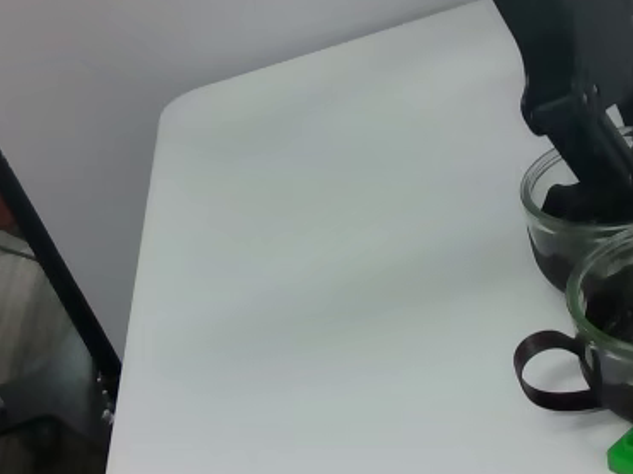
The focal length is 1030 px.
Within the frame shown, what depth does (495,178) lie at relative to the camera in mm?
534

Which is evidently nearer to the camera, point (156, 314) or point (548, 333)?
point (548, 333)

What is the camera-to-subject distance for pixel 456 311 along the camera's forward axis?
1.504 ft

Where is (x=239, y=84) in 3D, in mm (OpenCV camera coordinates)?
(-53, -106, 723)

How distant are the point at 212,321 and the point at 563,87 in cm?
20.7

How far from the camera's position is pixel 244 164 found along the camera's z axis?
62.7 centimetres

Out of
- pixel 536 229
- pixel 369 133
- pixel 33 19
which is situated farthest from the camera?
pixel 33 19

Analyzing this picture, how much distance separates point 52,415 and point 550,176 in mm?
1198

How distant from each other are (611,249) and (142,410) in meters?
0.219

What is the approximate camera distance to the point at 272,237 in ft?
1.815

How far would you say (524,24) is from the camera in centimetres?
39.5

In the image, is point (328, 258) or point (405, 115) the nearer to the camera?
point (328, 258)

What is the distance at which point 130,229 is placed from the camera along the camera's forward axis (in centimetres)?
81.9

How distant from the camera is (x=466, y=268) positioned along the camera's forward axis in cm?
48.1

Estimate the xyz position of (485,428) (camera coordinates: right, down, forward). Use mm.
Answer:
(65, 74, 398)

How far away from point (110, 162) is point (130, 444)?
36.9 cm

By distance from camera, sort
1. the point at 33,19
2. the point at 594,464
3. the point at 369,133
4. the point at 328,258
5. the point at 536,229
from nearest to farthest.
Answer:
1. the point at 594,464
2. the point at 536,229
3. the point at 328,258
4. the point at 369,133
5. the point at 33,19

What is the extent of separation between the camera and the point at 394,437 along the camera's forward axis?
40.8cm

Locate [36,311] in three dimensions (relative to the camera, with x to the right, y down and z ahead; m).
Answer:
(-0.531, 0.141, 1.955)

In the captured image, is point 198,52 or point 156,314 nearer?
point 156,314

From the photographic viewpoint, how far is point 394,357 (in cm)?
44.6

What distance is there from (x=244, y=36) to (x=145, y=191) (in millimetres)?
151

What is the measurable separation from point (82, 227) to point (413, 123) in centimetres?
32.5
